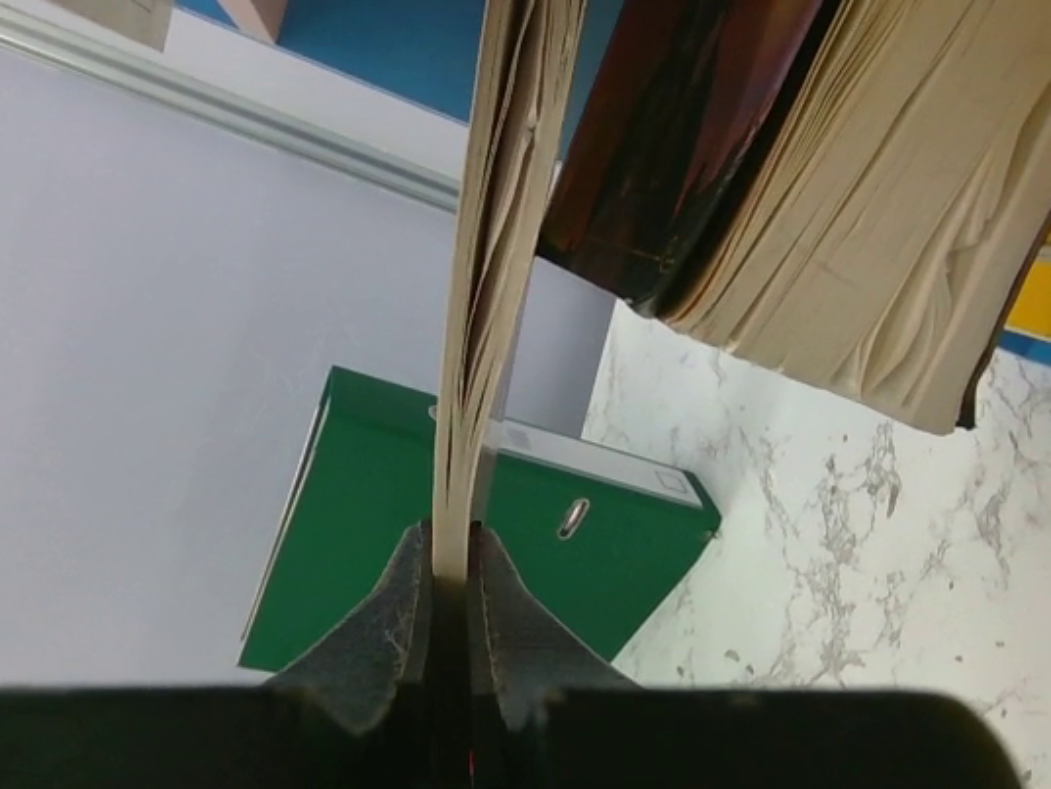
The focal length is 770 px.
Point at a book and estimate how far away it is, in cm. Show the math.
Pixel: (862, 269)
Edge pixels: (777, 100), (1047, 223)
Span in pixels = √((1047 - 777)² + (223 - 100)²) = 297 px
True span ≈ 4.1 cm
Depth = focal length × true span / span in pixels = 770 × 4.1 / 297 = 10.6 cm
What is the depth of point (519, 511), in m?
0.57
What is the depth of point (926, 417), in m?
0.11
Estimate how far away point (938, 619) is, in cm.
40.2
